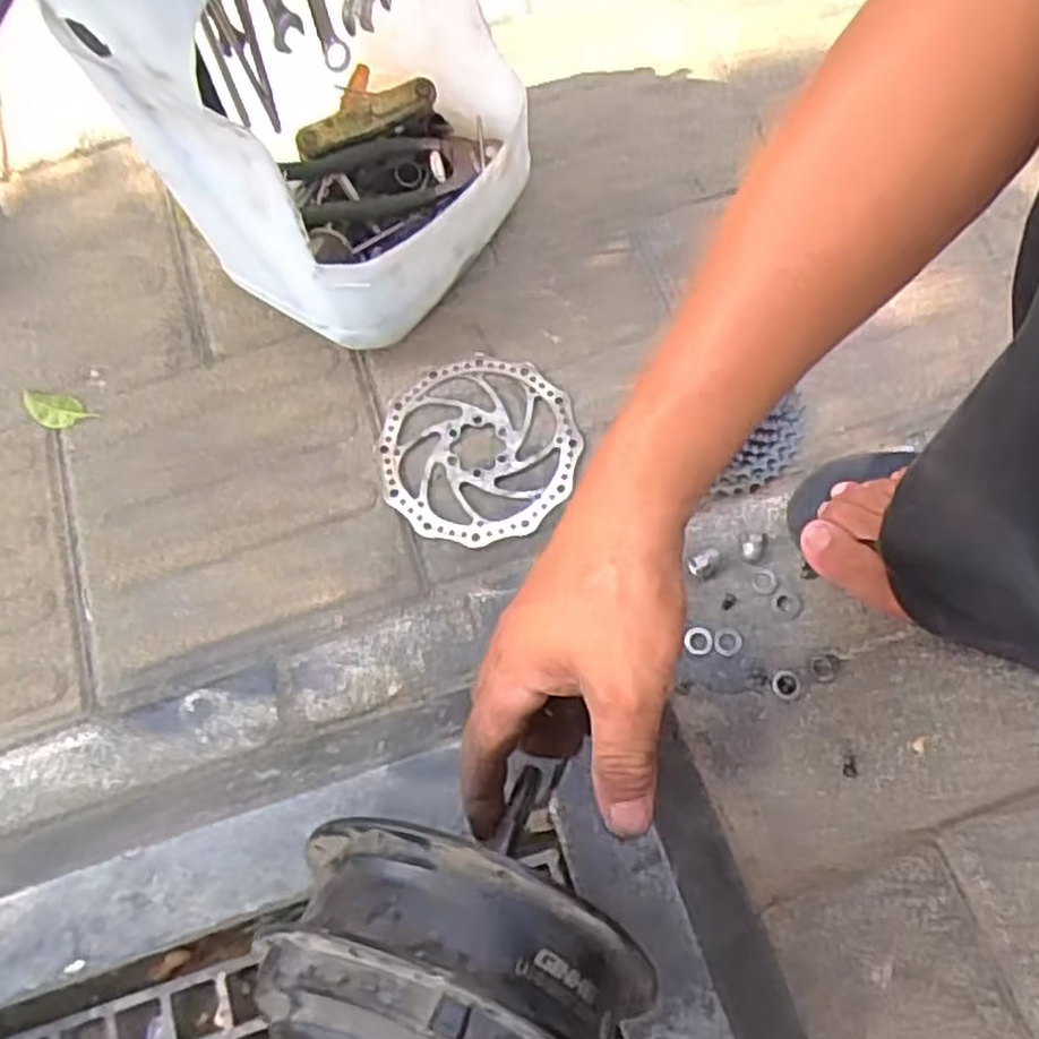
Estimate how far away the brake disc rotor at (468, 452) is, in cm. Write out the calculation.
Opposite edges: (377, 451), (584, 451)
Real size ≈ 15.7 cm
Apparent size = 584 − 377 = 207 px
Focal length ≈ 830 px
Distance = focal length × real size ÷ apparent size = 830 × 15.7 ÷ 207 = 63.0 cm
